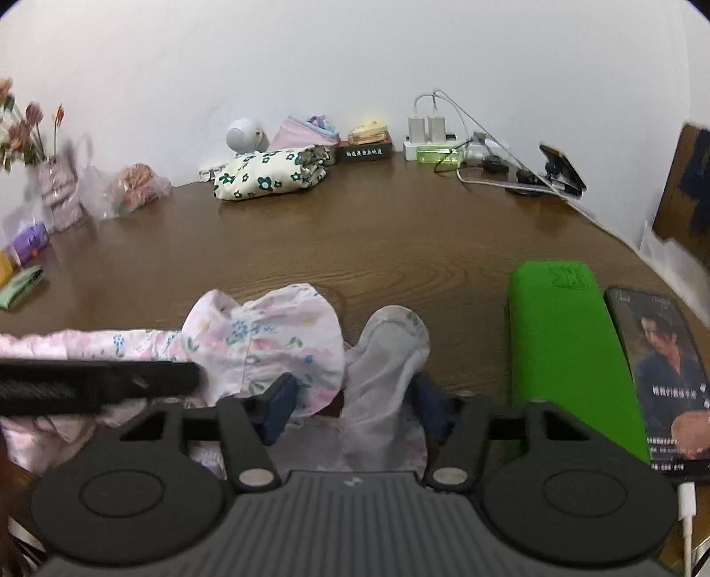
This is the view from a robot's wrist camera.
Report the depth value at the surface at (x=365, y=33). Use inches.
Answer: The surface at (x=365, y=33) sits about 21.2 inches away.
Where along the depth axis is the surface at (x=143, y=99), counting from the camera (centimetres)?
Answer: I'd say 61.3 centimetres.
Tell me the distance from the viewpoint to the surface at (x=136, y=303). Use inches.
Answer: Its depth is about 11.0 inches.
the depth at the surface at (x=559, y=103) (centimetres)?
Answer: Depth: 57.4 centimetres.
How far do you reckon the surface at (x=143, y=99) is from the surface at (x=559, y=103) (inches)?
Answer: I get 41.1 inches.
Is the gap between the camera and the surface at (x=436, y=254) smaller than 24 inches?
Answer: Yep
